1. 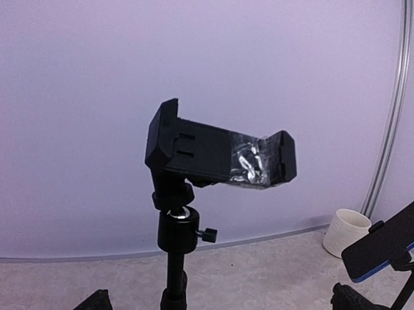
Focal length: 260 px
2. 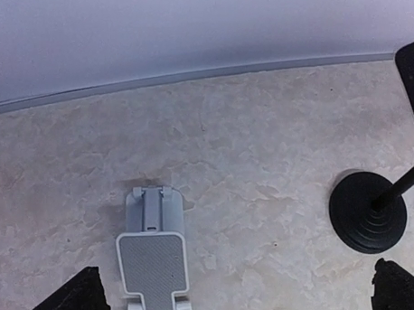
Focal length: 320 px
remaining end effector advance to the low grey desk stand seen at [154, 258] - 133 millimetres
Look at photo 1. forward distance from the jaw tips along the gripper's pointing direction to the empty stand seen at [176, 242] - 69 millimetres
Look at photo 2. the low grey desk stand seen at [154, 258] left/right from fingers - 76 millimetres to the left
